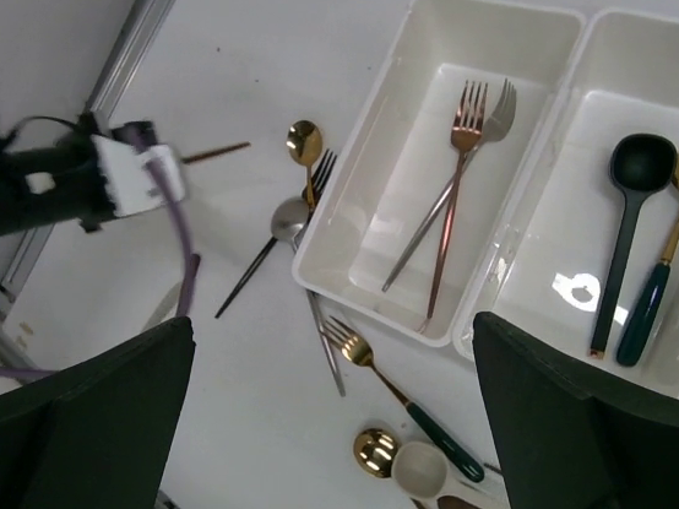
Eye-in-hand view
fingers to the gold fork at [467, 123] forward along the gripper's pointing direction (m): 0.303
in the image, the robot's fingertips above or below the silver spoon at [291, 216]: below
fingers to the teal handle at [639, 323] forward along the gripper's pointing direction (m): 0.117
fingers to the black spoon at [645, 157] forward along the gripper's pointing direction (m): 0.215
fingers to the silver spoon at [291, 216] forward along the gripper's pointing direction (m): 0.276
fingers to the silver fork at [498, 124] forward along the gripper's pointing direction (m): 0.295
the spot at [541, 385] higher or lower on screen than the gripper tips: lower
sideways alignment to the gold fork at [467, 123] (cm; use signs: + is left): -11.6
